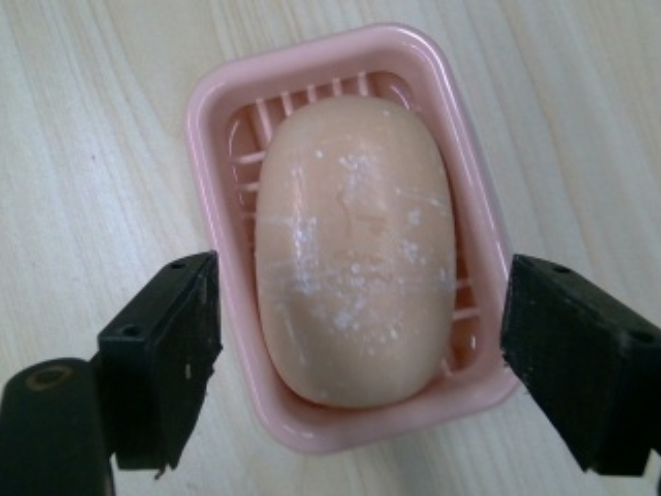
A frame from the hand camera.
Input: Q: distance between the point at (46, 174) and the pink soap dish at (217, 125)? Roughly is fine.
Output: roughly 8 centimetres
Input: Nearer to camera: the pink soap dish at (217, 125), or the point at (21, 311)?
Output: The pink soap dish at (217, 125) is the nearer one.
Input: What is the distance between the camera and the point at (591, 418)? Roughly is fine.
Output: About 7 centimetres.
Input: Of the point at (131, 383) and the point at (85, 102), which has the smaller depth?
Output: The point at (131, 383) is nearer.
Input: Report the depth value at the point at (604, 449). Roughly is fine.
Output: It's about 7 centimetres away.
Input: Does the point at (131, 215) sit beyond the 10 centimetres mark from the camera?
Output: Yep.
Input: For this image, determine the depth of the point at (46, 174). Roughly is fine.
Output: That's 16 centimetres.
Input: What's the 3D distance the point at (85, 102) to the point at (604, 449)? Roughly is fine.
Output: Approximately 19 centimetres.
